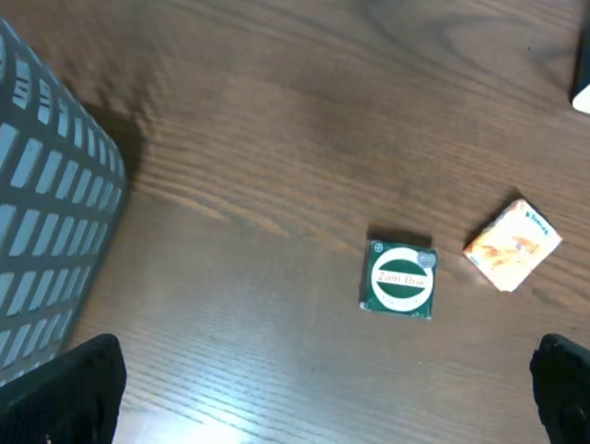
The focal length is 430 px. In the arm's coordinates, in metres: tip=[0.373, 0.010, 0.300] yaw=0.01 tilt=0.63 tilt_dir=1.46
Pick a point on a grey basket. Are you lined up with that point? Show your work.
Grey basket: at (13, 179)
Spot straight below the gripper: (293, 299)
Offset right in the image: about -0.142 m
Offset up in the image: about 0.065 m
Image right, in the arm's axes = (cos(yaw), sin(yaw)) = (cos(0.01), sin(0.01)) = (1.000, 0.010)
Image up, in the arm's axes = (-sin(yaw), cos(yaw)) = (-0.010, 1.000)
Move = offset right * image right + offset up * image up = -0.142 * (1.000, 0.010) + 0.065 * (-0.010, 1.000) = (-0.143, 0.064) m
New position = tip + move = (0.373, 0.010) + (-0.143, 0.064) = (0.230, 0.074) m
Distance to move = sqrt((-0.143)^2 + 0.064^2) = 0.157 m
Lined up (within 0.02 m)? 0.157 >= 0.02, so no
